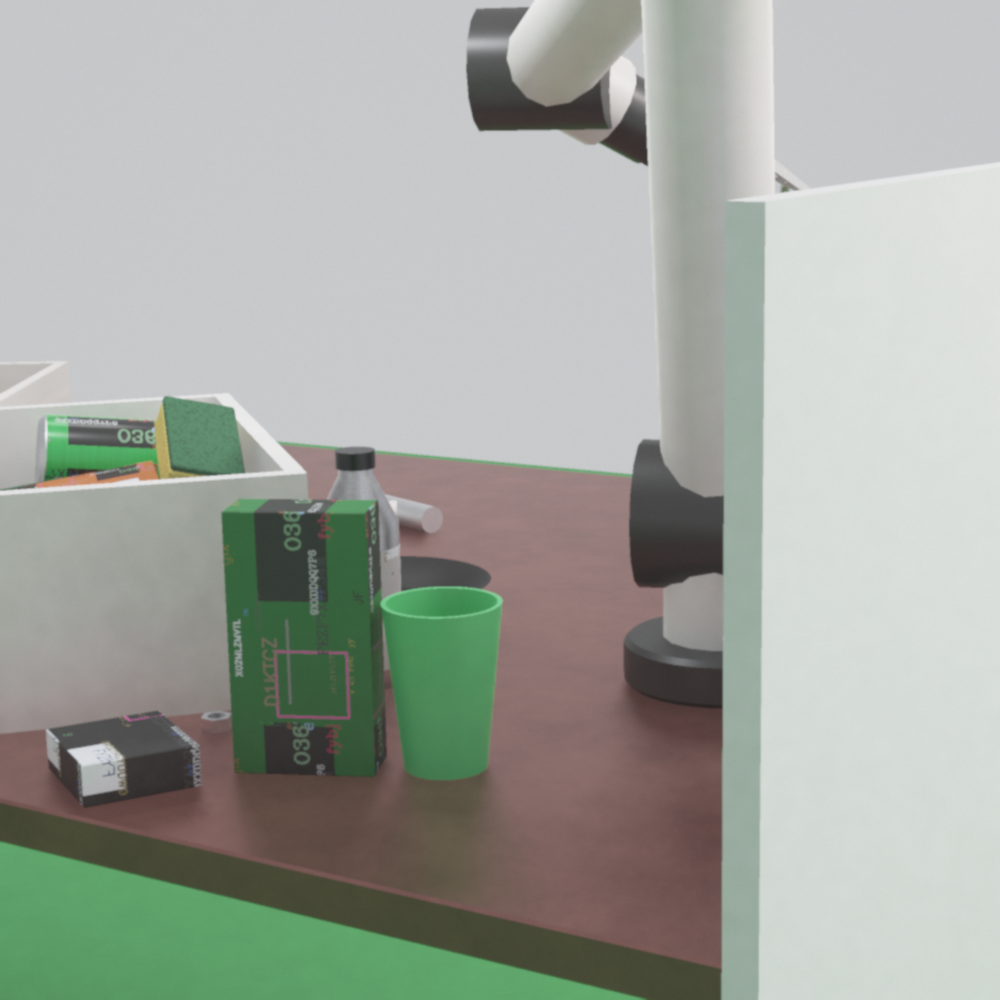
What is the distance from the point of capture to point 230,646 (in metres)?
1.255

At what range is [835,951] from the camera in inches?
41.47

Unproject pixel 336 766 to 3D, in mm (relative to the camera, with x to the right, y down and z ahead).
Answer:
(-106, 173, 1262)

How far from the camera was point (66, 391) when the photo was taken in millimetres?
1989

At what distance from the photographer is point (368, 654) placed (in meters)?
1.243

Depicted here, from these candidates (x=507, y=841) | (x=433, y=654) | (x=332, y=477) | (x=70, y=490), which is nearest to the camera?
(x=507, y=841)

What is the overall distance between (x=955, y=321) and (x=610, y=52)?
0.491m

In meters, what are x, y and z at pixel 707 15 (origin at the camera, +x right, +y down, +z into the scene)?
(0.131, -0.306, 1.227)

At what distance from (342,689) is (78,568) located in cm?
23.1

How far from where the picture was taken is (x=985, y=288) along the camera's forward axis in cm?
117.9

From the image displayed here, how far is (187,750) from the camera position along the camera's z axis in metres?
1.241

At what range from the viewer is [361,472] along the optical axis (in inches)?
56.04

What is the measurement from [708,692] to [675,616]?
0.221 feet

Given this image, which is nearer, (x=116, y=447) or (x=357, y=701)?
(x=357, y=701)

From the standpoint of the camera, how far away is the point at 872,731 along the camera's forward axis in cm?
107.3

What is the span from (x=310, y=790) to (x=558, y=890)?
225 millimetres

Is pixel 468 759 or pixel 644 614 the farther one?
pixel 644 614
